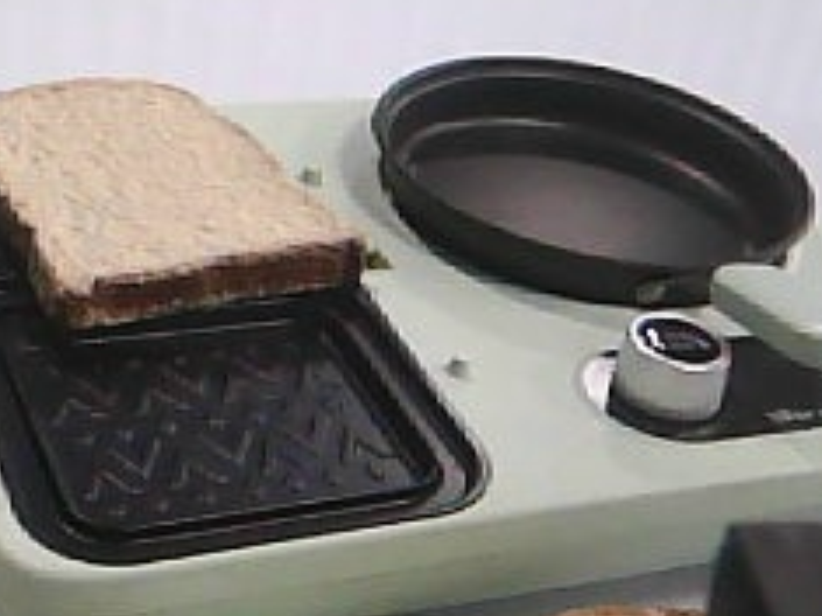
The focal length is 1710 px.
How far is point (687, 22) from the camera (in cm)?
99.3
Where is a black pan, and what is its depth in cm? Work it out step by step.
Location: (582, 183)
Edges: (373, 128), (800, 235)
Size in the image = √((800 − 373)² + (235 − 128)²) = 440 px
Real size ≈ 15.8 cm
Depth = focal length × real size / size in the image = 1710 × 15.8 / 440 = 61.4 cm
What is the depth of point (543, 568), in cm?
49.6
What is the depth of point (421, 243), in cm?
59.8
